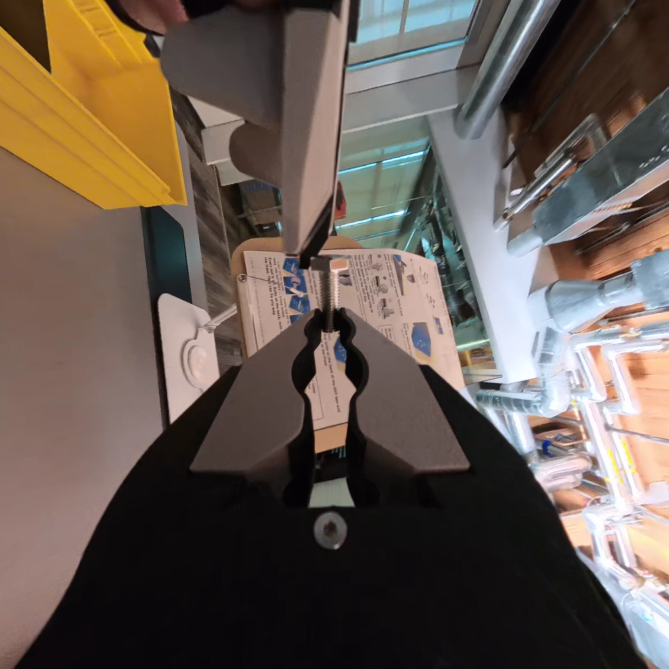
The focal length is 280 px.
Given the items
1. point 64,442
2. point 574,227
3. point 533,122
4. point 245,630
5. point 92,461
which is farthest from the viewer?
point 533,122

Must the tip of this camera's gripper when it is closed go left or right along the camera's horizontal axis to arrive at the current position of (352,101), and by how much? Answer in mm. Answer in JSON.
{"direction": "right", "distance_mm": 194}

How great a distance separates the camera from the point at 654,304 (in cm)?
165.7

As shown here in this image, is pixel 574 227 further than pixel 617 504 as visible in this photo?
No

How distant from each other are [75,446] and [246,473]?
30.9cm

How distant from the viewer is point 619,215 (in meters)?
2.253

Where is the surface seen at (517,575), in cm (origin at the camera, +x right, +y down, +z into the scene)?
(2.9, 3.8, 4.5)

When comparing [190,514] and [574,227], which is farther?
[574,227]

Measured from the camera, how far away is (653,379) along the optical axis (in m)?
2.364

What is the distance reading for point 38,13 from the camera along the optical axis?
232 millimetres

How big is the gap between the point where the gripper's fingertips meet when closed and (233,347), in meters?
2.600

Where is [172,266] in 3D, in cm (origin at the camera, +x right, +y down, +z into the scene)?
(-28.4, -11.9, 49.2)

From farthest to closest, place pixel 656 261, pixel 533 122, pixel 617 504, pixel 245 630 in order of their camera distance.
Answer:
pixel 533 122, pixel 617 504, pixel 656 261, pixel 245 630

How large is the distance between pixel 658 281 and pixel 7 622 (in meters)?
2.559

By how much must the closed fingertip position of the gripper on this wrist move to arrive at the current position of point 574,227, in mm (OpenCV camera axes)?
(1756, -768, 1899)

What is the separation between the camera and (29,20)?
9.14 inches

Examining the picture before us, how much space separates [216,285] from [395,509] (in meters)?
2.687

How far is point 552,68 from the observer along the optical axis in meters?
2.568

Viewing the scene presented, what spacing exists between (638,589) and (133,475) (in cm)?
333.8

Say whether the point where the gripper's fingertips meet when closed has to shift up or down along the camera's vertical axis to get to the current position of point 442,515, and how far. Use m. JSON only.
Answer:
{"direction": "down", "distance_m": 0.047}

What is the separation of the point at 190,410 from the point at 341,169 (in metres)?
4.558

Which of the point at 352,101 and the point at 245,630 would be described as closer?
the point at 245,630

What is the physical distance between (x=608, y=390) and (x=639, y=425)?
1.296ft

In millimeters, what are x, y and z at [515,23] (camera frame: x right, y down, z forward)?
(1288, -2210, 1997)

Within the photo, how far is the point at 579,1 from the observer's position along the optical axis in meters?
2.183

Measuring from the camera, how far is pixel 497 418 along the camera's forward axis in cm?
331.6

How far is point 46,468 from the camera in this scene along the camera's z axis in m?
0.236
